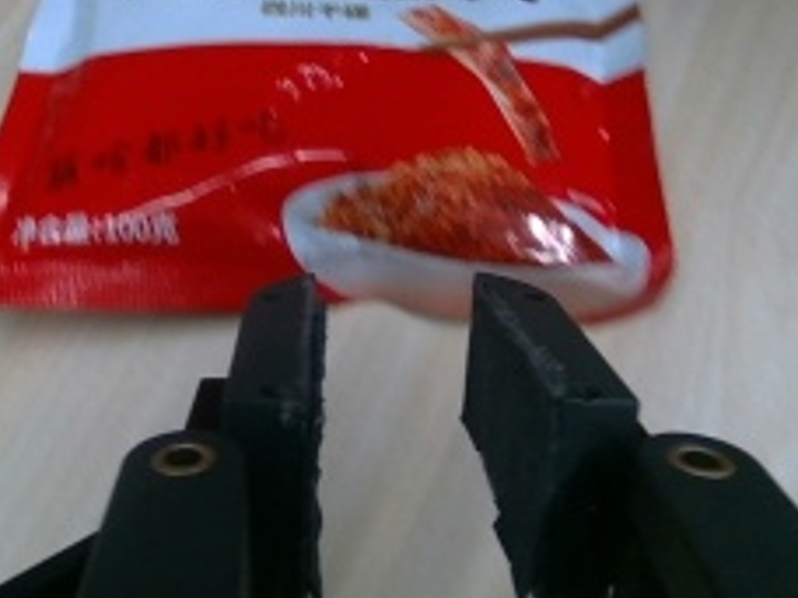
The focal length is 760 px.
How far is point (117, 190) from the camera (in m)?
0.170
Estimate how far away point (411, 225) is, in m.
0.161
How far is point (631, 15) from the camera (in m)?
0.185
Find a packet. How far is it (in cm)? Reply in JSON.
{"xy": [323, 96], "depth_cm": 17.2}
